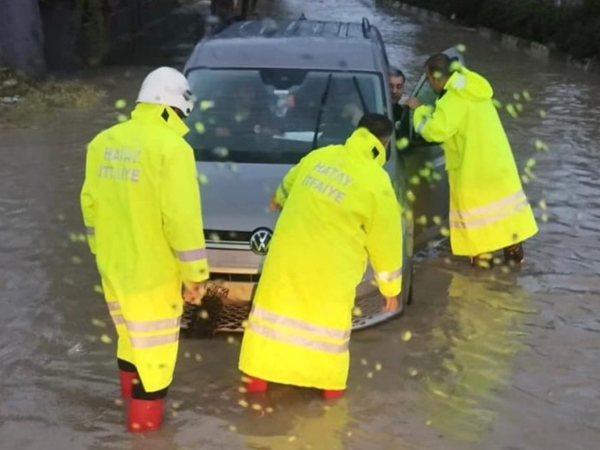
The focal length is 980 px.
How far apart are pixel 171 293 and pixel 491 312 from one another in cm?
295

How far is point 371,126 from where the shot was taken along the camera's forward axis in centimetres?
493

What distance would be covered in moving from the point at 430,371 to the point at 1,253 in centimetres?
396

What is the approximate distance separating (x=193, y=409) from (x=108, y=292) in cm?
99

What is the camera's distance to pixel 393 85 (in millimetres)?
7436

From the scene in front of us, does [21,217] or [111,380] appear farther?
[21,217]

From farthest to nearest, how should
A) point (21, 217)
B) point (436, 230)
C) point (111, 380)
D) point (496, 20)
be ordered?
point (496, 20), point (21, 217), point (436, 230), point (111, 380)

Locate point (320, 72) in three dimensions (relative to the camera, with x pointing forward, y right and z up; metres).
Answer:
(6.82, 0.14, 1.06)

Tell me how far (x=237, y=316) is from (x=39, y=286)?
2181 mm

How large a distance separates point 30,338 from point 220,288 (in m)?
1.47

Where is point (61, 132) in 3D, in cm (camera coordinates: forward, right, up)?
(1331, -320, 124)

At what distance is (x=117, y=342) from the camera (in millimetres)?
6286

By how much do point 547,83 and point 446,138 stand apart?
12430 millimetres

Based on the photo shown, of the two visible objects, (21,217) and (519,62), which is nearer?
(21,217)

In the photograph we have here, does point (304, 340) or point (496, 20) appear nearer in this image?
point (304, 340)

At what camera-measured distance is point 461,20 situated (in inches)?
1326

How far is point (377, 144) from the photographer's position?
4901 mm

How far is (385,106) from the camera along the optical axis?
6744 mm

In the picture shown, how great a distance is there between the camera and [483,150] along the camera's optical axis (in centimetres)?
709

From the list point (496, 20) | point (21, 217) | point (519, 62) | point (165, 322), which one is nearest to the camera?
point (165, 322)

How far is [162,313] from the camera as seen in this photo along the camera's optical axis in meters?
4.58

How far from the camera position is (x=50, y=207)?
9478 millimetres

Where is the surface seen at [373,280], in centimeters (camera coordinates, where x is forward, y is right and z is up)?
(577, 43, -32)
